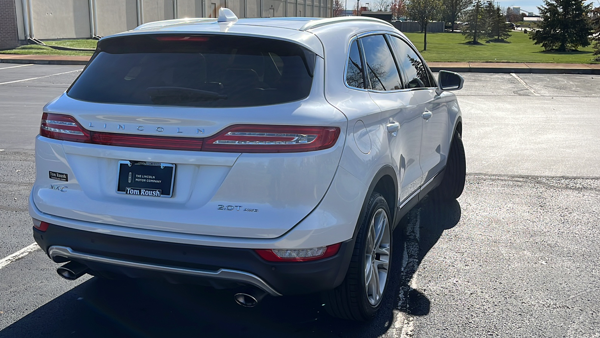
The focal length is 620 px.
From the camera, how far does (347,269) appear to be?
129 inches

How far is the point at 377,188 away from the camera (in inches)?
145

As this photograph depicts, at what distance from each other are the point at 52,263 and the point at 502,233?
3.57 m

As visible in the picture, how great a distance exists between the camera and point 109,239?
3161 millimetres

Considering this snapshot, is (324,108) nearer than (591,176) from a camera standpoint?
Yes

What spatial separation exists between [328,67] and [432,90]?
1895 mm

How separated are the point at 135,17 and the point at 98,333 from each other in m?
36.2

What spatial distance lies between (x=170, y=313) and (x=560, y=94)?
46.6ft

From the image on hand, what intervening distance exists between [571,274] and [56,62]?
902 inches

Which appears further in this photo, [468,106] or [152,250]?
[468,106]

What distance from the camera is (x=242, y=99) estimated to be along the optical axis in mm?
3065

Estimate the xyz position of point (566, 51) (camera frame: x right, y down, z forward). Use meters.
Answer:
(14.19, -6.23, 32.75)

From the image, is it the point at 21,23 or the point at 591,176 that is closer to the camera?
the point at 591,176

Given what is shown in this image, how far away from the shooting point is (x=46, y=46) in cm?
2902

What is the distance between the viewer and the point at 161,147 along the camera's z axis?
305 cm

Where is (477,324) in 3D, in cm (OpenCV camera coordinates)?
(104, 91, 363)

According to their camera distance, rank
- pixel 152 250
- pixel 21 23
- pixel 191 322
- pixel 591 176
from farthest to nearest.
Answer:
pixel 21 23, pixel 591 176, pixel 191 322, pixel 152 250

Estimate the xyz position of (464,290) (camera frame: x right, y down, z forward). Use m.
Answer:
(1.10, 0.81, 4.12)

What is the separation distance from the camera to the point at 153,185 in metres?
3.07

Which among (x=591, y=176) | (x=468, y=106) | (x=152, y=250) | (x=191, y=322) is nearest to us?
(x=152, y=250)

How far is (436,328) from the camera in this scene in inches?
142

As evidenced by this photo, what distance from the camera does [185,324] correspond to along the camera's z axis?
12.0 ft

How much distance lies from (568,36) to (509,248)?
1248 inches
